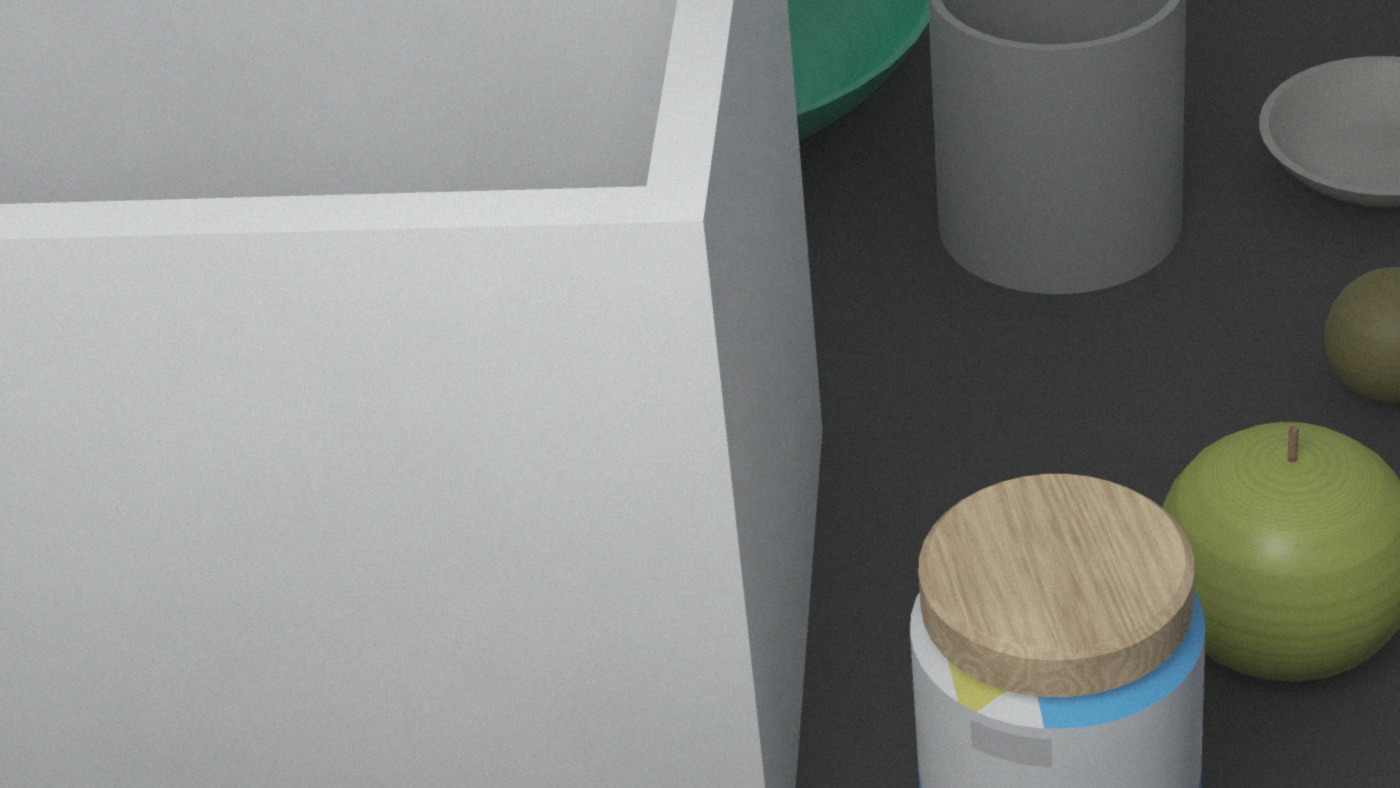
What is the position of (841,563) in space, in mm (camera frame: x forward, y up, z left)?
(811, -48, -40)

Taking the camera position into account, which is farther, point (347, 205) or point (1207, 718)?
point (1207, 718)

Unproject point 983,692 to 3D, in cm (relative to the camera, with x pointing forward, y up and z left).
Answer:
(62.6, -6.5, -6.2)

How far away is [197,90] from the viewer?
2.570ft

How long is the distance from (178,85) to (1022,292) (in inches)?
10.82

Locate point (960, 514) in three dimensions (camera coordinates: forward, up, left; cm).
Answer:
(64.6, -2.7, -5.9)

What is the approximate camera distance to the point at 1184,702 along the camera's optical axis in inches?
24.92

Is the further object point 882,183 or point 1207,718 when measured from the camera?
point 882,183

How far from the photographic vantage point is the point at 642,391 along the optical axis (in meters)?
0.59

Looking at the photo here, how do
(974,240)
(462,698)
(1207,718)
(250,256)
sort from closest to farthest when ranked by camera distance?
1. (250,256)
2. (462,698)
3. (1207,718)
4. (974,240)

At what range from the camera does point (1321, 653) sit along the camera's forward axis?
2.389 feet

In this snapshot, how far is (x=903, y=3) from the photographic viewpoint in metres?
0.99

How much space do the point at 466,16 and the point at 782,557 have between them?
168mm

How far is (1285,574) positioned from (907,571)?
12.4 centimetres

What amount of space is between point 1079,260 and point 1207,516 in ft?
0.57

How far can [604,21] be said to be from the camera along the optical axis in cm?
75.9

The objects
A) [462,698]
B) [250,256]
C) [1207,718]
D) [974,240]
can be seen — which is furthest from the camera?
[974,240]

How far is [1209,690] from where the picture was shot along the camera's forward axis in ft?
2.49

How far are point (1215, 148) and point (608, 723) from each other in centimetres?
38.5

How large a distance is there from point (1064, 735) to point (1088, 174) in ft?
0.95

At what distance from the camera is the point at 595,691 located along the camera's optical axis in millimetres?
651

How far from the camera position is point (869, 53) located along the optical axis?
0.99 metres

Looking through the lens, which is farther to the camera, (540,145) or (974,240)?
(974,240)
